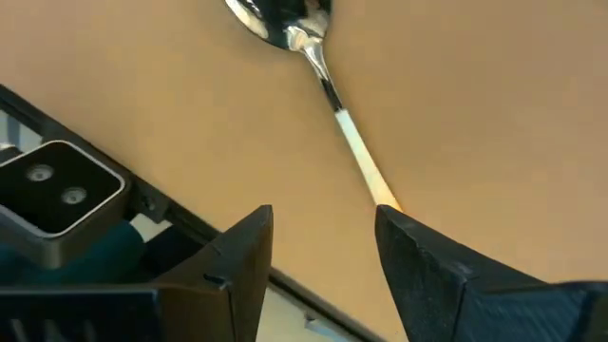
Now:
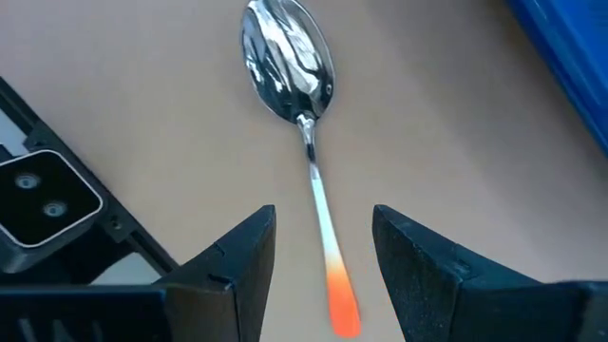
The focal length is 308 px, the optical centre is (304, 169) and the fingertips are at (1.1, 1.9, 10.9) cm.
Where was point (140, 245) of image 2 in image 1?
[178, 222]
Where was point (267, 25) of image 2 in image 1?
out of view
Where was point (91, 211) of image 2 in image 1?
[112, 192]
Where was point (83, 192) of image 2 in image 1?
[102, 176]
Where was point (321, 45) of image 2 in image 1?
out of view
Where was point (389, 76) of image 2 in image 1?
out of view
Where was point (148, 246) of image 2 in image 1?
[186, 220]
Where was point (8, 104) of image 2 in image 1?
[13, 109]
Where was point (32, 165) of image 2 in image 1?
[42, 158]
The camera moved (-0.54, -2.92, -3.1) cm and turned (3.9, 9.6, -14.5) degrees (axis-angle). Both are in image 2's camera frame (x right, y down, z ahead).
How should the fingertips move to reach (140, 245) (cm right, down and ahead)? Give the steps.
Match in image 1: (178, 222)
Lens distortion: small
Without the rotation = (178, 222) rotated by (-3.9, -9.6, 14.5) degrees = (98, 206)
Shift in x = 98 - 140 = -42 px
Pixels from centre = 98 - 304 = -206 px
Depth = (focal length * move right - pixels from centre * move ahead) / shift = (308 * (-0.54) - (-206) * (-3.1)) / (-42) = (-166.32 - 638.6) / (-42) = -804.92 / (-42) = 19.2 cm
Right of the camera ~ -10.4 cm
Down from the camera ~ 4.8 cm
Offset = (right, down, depth) - fingertips = (-10.4, 4.8, 19.2) - (1.1, 1.9, 10.9) = (-11.5, 2.9, 8.3) cm
Between the fingers? no
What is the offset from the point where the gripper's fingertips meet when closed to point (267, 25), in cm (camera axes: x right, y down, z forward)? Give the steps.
Match in image 1: out of view, so can't triangulate
Depth by eye ~ 13.9 cm
Right of the camera = (x - centre x) * depth / focal length = (267 - 304) * 13.9 / 308 = -1.7 cm
Down from the camera = (y - centre y) * depth / focal length = (25 - 169) * 13.9 / 308 = -6.5 cm
Offset = (right, down, depth) - fingertips = (-1.7, -6.5, 13.9) - (1.1, 1.9, 10.9) = (-2.8, -8.4, 3.0) cm
Between the fingers? no
